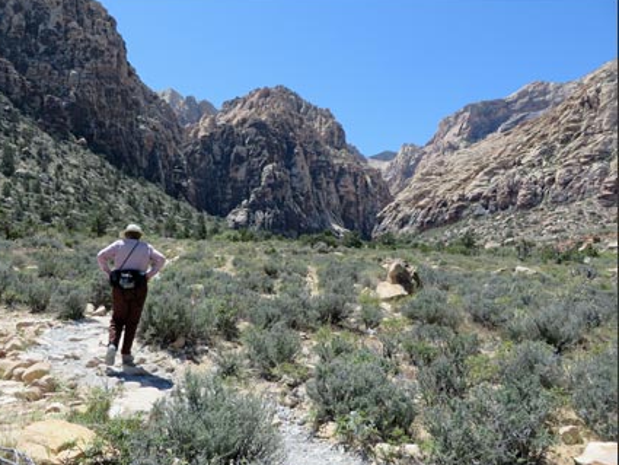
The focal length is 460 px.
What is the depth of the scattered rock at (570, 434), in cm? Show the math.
Edge pixels: (558, 434), (581, 434)
True span ≈ 18.8 cm
Span in the image = 581 - 558 = 23 px
Depth = focal length · true span / span in the image = 460 · 18.8 / 23 = 376.0 cm
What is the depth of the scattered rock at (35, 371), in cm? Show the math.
Edge pixels: (21, 378), (49, 365)
True span ≈ 31.6 cm
Span in the image = √((49 - 21)² + (378 - 365)²) = 31 px
Depth = focal length · true span / span in the image = 460 · 31.6 / 31 = 468.9 cm
